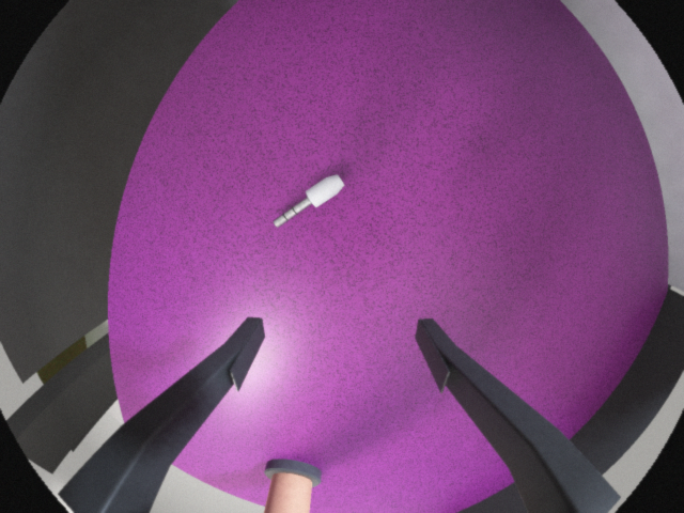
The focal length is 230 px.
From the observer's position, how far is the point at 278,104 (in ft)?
0.447

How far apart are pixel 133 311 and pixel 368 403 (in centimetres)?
27.9

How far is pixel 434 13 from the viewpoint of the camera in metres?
0.108

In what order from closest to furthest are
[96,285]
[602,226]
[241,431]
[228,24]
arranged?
[228,24]
[602,226]
[241,431]
[96,285]

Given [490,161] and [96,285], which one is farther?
[96,285]

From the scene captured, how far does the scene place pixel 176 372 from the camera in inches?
8.00

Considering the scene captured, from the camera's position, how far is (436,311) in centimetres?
17.5

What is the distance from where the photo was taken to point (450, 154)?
0.471ft

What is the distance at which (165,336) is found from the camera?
18.9cm

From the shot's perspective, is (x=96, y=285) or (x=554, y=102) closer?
(x=554, y=102)

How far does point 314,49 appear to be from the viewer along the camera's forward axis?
0.124m

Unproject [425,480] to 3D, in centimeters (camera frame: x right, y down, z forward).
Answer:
(15.9, 42.4, 27.4)

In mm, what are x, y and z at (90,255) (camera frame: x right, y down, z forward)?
(-690, -1, 368)

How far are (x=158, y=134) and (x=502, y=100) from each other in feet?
0.960

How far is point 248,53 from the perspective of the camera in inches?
4.84

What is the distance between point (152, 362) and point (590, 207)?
1.800 feet

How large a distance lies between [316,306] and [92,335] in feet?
9.319

